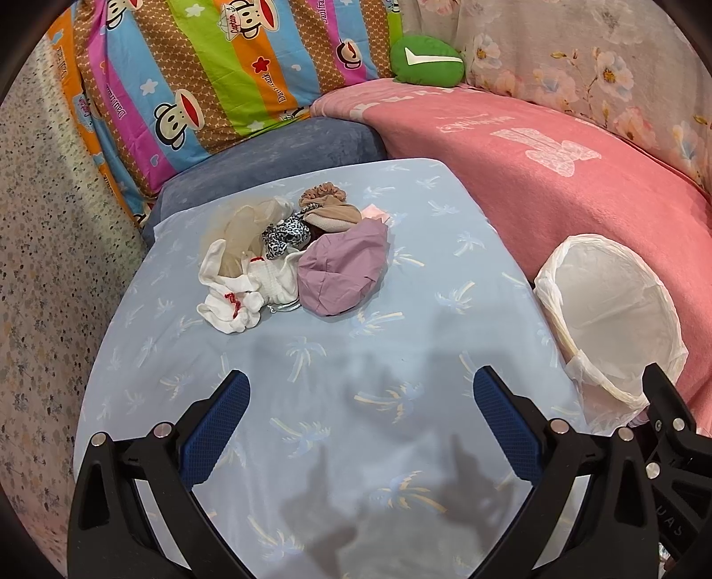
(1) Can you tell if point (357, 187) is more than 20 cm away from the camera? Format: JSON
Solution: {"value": true}
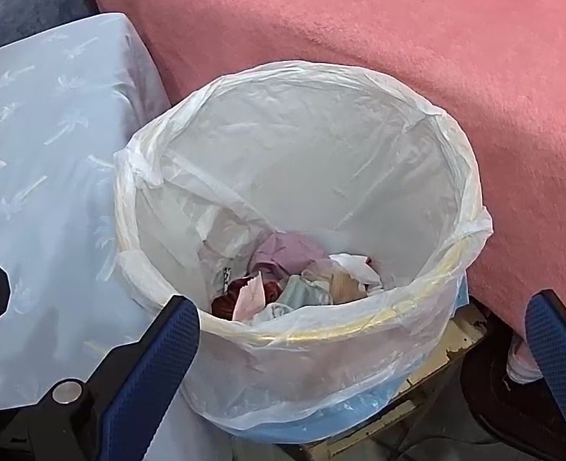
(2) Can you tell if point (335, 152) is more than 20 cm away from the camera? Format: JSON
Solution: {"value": true}
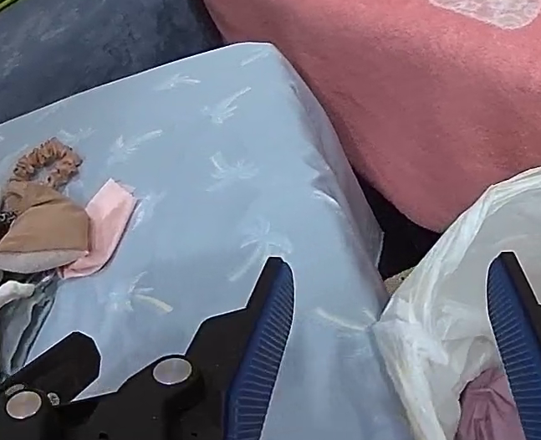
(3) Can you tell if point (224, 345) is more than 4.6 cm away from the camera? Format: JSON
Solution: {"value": true}
